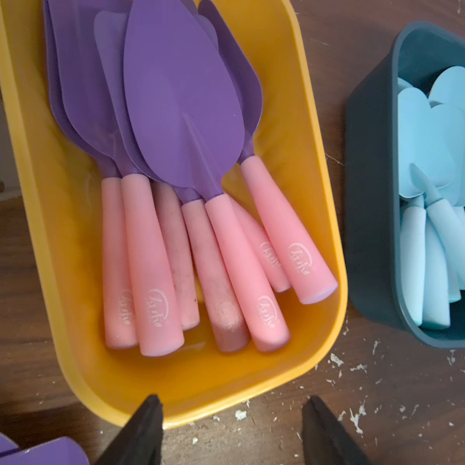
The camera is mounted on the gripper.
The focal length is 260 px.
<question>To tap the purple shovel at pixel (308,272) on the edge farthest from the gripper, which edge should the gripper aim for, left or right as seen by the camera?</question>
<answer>Right</answer>
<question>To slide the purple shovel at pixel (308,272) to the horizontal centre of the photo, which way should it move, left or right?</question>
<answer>Left</answer>
